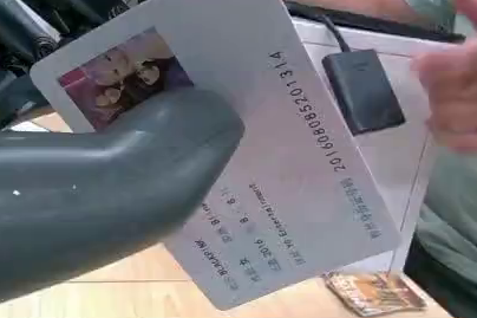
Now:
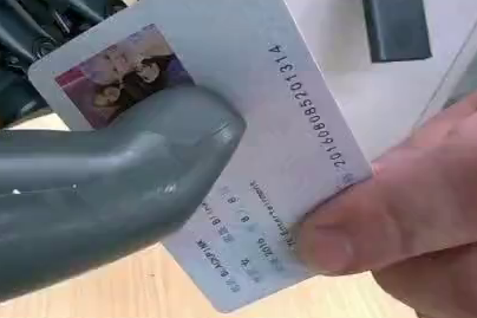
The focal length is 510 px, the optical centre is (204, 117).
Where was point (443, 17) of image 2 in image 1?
[407, 86]
